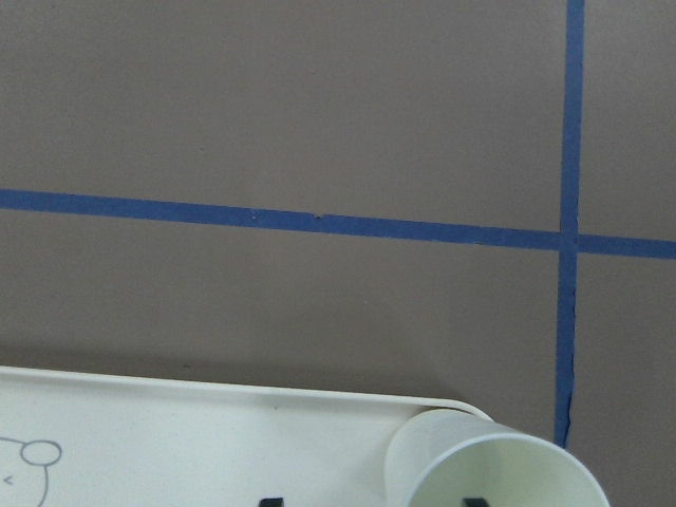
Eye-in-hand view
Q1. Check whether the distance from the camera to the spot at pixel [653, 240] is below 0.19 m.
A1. nope

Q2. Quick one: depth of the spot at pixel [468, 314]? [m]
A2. ~0.255 m

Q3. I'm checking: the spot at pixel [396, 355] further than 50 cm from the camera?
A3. nope

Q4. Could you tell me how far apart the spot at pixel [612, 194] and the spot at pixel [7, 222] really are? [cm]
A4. ~31.3 cm

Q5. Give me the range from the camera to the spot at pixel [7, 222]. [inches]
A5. ~9.6 in

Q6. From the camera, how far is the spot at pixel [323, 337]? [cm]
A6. ~25.0 cm

